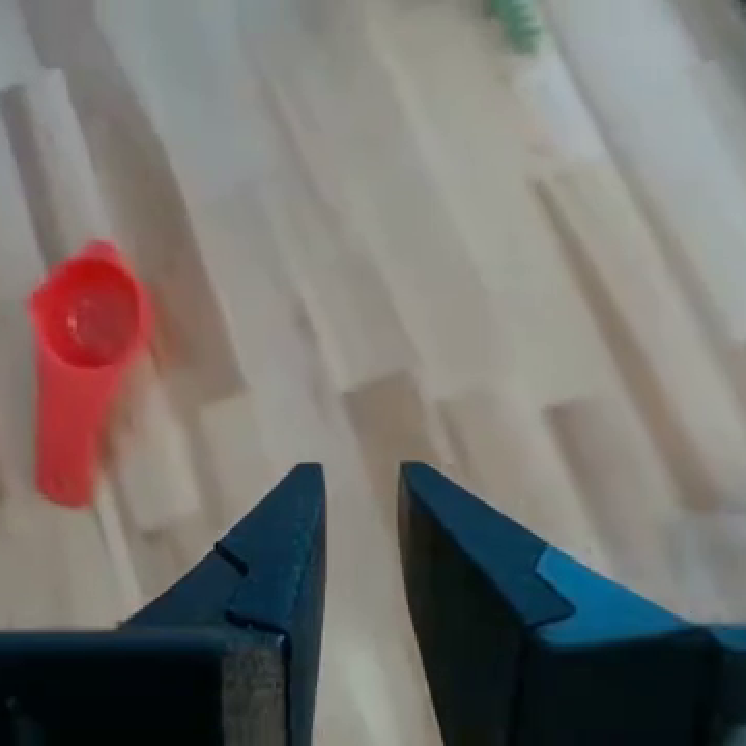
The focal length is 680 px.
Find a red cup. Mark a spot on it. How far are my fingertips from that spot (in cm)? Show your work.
Where the fingertips would meet: at (371, 490), depth ≈ 10.9 cm
Red cup: at (92, 318), depth ≈ 36.5 cm
Forward = object depth − fingertip depth = 36.5 − 10.9 = 25.6 cm
Right of the fingertips ≈ -12.6 cm
Down from the fingertips ≈ -4.9 cm
Total distance = √(forward² + right² + down²) = √(25.6² + (-12.6)² + (-4.9)²) = 29.0 cm
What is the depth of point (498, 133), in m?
0.363
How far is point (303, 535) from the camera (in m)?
0.078
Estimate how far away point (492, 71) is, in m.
0.369
